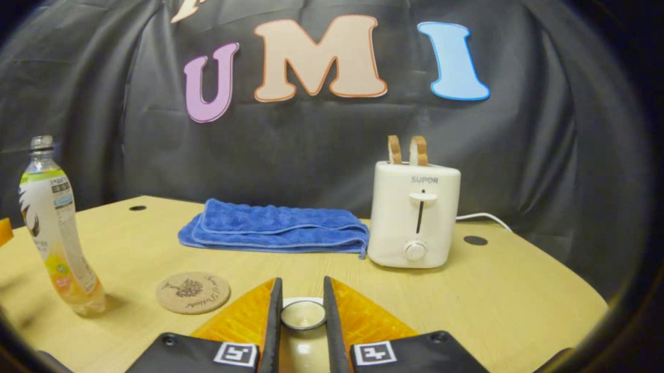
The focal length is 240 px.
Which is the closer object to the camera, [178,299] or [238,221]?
[178,299]

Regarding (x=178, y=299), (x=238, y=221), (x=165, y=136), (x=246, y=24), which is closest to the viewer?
(x=178, y=299)

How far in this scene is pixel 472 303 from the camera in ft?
0.77

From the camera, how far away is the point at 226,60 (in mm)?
656

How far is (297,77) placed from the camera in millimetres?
631

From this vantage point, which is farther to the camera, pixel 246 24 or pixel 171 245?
pixel 246 24

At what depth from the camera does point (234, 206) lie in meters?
0.52

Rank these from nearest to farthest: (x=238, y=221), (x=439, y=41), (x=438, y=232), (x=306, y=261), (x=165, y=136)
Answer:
(x=438, y=232), (x=306, y=261), (x=238, y=221), (x=439, y=41), (x=165, y=136)

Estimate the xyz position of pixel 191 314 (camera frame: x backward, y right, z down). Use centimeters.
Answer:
(-18.8, -15.3, 16.6)

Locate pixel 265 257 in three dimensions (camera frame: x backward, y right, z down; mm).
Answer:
(-373, -113, 141)

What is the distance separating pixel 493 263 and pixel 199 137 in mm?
972

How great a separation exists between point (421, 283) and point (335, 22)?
80.5 cm

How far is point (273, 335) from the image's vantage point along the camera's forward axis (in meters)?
0.08

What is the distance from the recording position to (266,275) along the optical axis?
0.31 meters

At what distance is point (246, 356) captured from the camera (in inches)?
2.11

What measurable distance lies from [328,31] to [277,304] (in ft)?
2.57

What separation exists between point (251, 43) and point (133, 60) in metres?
0.64

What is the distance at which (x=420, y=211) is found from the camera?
0.33m

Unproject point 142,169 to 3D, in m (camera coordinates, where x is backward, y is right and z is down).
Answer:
(-0.721, -0.775, -0.084)

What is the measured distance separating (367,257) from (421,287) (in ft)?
0.41

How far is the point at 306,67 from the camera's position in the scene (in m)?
0.62

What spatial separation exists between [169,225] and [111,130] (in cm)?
65.5

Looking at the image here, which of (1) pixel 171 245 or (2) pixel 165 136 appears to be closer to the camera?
(1) pixel 171 245
